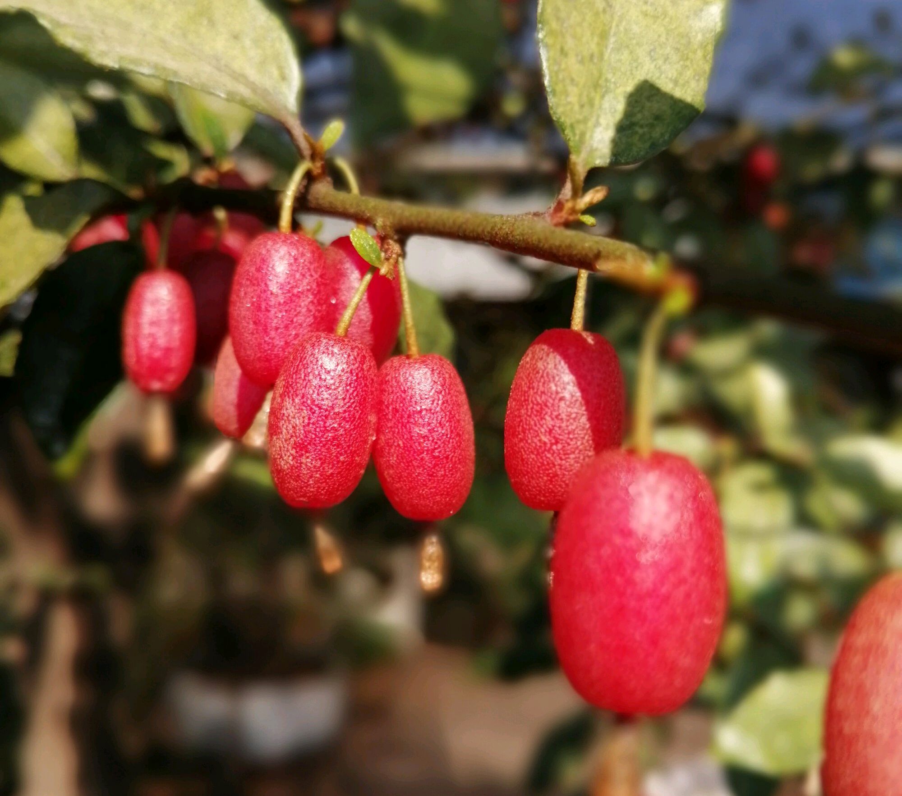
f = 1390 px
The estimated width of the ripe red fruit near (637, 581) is 0.5 inches.
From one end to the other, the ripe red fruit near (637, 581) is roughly 0.7 inches.
